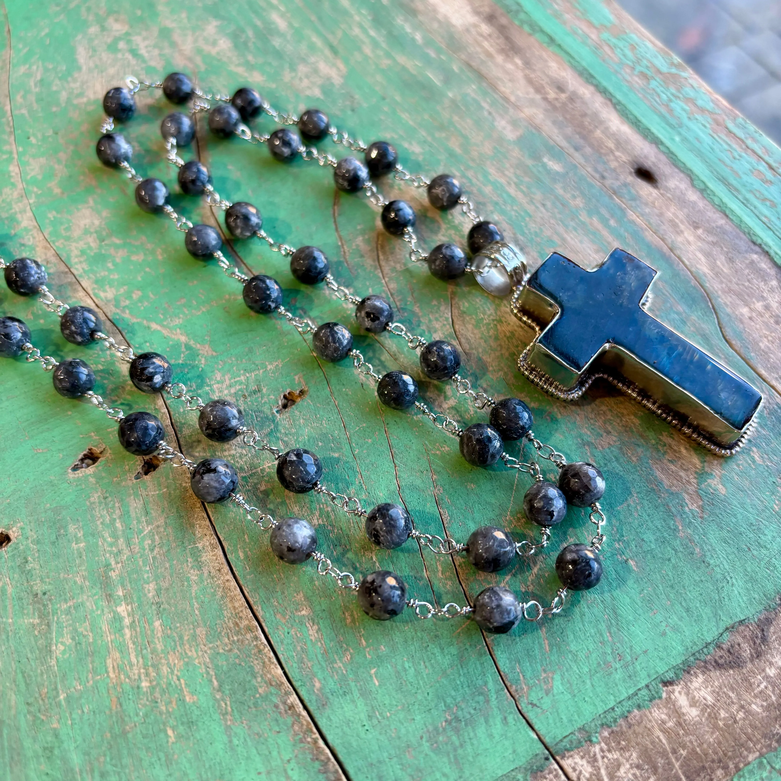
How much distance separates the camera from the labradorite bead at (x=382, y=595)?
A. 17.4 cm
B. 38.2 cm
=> A
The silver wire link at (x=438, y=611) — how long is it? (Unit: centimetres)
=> 1.1 cm
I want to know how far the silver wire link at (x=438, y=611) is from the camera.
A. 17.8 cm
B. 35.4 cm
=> A
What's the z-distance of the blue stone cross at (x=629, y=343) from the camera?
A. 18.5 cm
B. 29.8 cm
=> A
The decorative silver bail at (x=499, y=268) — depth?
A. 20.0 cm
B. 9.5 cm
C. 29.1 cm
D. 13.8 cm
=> A
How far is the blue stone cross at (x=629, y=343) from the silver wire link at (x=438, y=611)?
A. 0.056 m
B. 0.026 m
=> A
